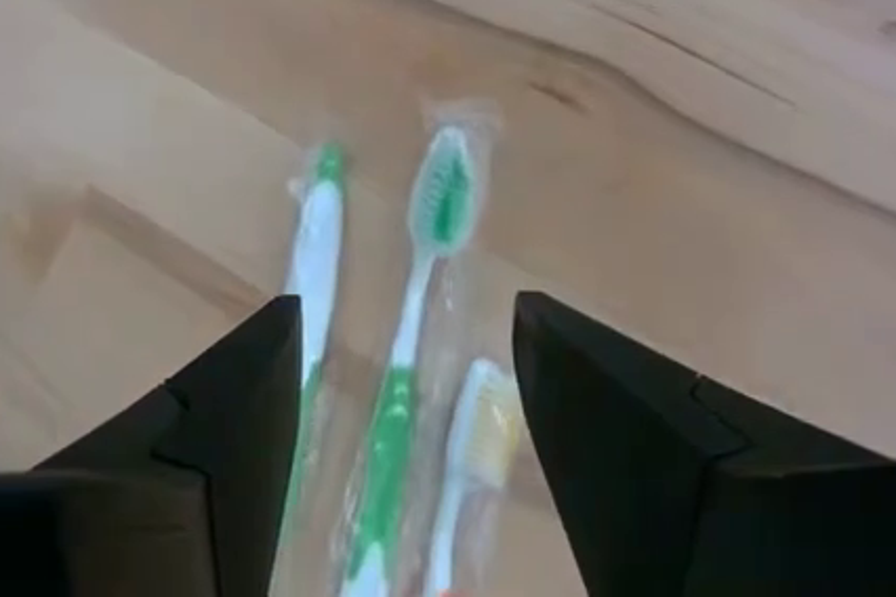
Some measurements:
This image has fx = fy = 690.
To avoid the green-and-white toothbrush at column 314, row 261, the gripper should sidestep right.
From the green-bristled toothbrush at column 440, row 217, the jaws are off to the left as seen in the photo.
